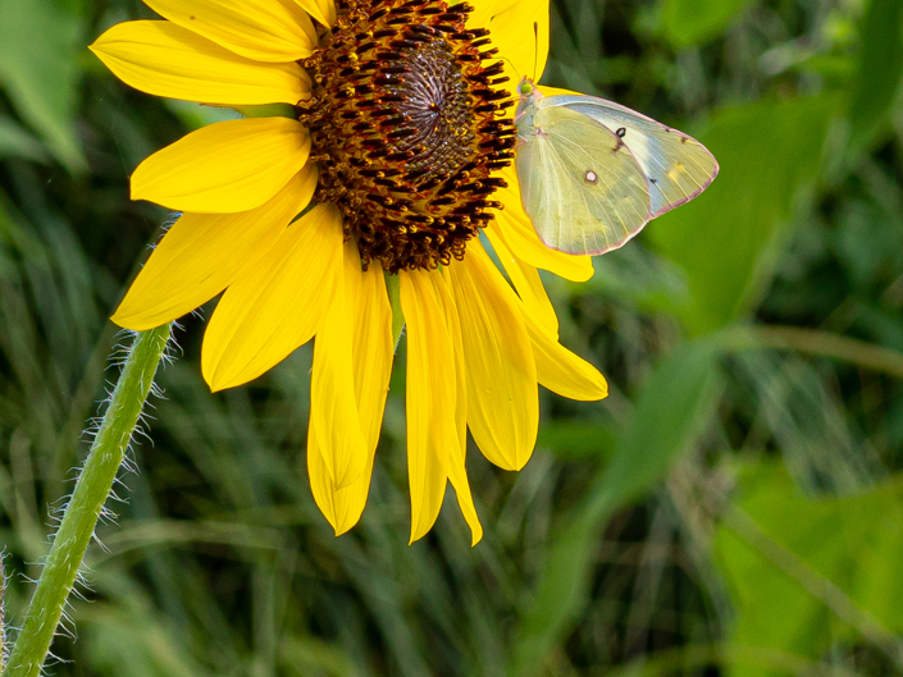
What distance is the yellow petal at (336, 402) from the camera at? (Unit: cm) That's 23 centimeters.
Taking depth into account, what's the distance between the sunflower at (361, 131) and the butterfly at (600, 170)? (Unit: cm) They're about 4 centimeters apart.
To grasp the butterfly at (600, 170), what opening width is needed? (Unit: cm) That'd be about 3 centimeters.
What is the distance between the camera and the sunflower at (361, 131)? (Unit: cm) Approximately 24 centimeters.
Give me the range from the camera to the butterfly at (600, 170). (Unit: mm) Close to 253 millimeters.
